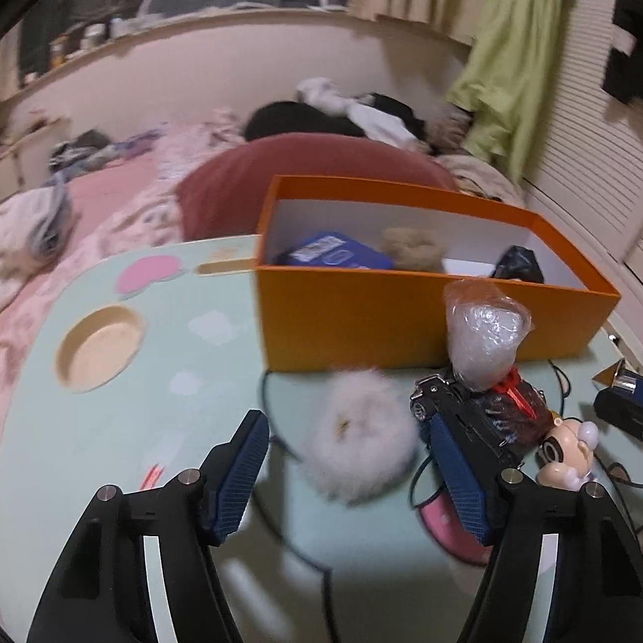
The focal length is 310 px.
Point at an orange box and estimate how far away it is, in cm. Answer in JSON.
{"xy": [323, 318], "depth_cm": 13.5}
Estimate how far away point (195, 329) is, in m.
0.176
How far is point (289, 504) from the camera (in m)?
0.115
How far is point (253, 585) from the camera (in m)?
0.087
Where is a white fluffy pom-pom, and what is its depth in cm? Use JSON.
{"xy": [359, 449], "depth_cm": 11.0}
